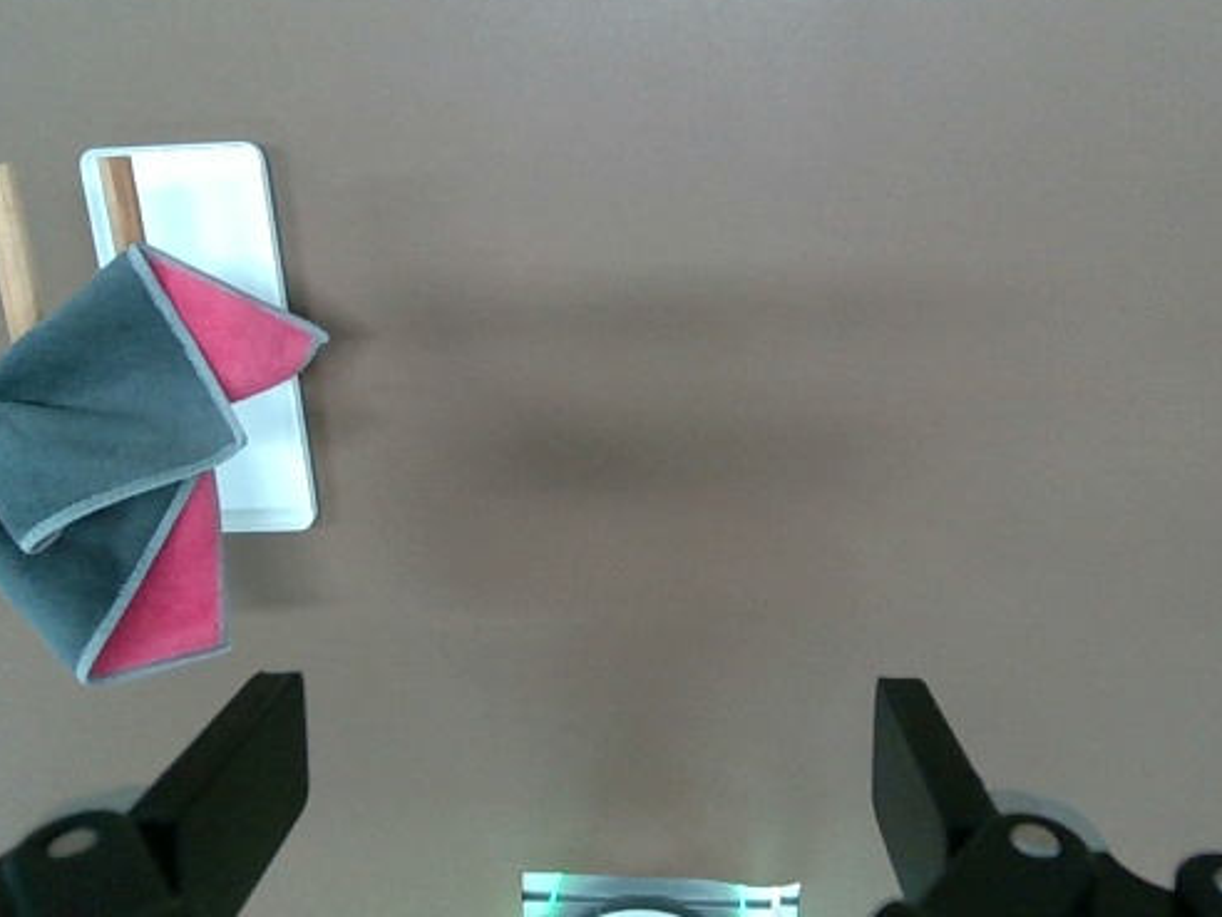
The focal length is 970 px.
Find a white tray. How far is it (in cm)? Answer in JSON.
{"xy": [204, 190], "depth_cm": 55.7}
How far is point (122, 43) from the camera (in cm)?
54.3
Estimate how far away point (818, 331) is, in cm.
57.0
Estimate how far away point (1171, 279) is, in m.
0.555
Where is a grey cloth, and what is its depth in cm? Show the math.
Position in the image: (60, 463)
Edge pixels: (10, 347), (165, 538)
Size in pixels = √((165 − 10)² + (538 − 347)²) = 246 px
Actual size ≈ 11.6 cm
Distance = focal length × actual size / size in pixels = 970 × 11.6 / 246 = 45.7 cm
